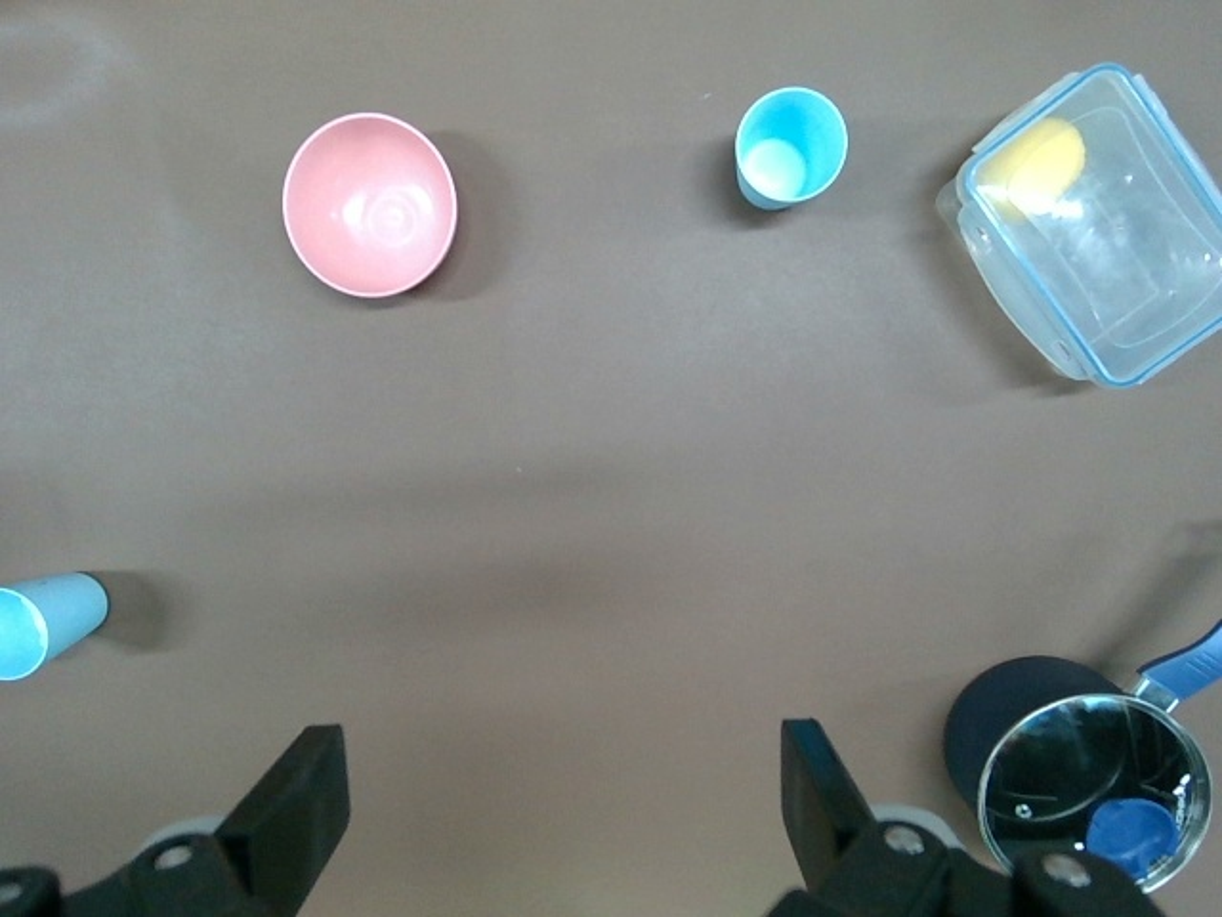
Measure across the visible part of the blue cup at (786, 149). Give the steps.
Physical span ≈ 8.3 cm
Opposite edges: (736, 149), (846, 149)
Apparent span = 846 - 736 = 110 px
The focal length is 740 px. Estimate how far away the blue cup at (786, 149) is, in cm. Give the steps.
Depth = focal length × physical span / apparent span = 740 × 8.3 / 110 = 55.8 cm
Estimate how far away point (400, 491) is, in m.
0.64
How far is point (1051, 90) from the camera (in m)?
0.52
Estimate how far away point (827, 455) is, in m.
0.61
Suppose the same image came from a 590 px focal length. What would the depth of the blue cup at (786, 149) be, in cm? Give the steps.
Depth = focal length × physical span / apparent span = 590 × 8.3 / 110 = 44.5 cm
